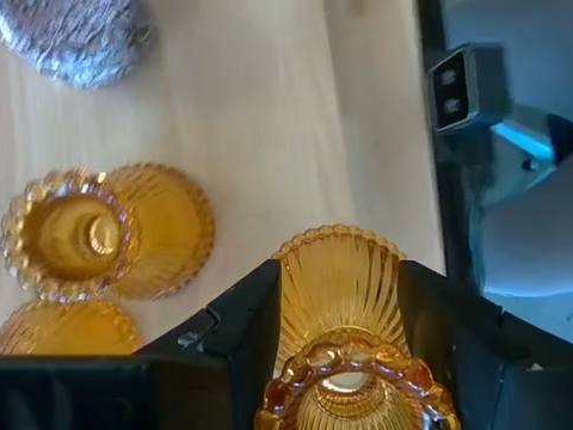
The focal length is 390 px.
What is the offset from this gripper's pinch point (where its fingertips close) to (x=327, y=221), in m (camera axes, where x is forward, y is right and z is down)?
(0.111, 0.008, -0.016)

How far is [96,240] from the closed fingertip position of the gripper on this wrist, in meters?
0.08

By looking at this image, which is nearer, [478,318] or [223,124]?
[478,318]

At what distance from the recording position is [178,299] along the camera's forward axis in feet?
0.68

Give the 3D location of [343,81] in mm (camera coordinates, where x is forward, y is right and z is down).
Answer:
(272, 40, -94)

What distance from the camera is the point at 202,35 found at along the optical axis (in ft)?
0.72

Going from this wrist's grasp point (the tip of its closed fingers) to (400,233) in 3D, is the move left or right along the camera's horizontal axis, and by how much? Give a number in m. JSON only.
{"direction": "right", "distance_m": 0.065}

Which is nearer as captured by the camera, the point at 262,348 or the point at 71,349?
the point at 262,348

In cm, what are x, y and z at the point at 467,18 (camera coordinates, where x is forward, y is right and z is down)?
(30.0, 14.4, -15.6)

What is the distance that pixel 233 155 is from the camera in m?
0.22

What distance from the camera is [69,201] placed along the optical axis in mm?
124

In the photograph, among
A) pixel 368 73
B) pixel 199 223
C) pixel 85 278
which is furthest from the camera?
pixel 368 73

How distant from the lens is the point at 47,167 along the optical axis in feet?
0.68

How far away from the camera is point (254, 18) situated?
22.2cm

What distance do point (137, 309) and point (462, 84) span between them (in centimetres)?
22.8

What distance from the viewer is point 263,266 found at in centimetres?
10.1

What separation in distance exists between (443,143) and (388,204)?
55 millimetres

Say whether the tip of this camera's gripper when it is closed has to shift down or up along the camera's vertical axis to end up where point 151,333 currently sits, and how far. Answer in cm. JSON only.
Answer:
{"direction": "down", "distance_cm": 4.2}

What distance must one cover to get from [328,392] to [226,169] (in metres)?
0.15

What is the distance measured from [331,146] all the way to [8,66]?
0.574 feet

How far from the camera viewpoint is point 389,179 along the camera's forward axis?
0.27 meters

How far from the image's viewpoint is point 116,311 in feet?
0.67

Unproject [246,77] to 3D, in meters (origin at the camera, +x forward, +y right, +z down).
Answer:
(0.220, -0.022, -0.078)

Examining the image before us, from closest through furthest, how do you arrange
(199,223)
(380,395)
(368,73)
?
(380,395) < (199,223) < (368,73)

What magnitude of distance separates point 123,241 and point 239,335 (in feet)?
0.23

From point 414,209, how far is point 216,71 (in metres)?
0.16

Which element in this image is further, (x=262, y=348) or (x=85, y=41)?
(x=85, y=41)
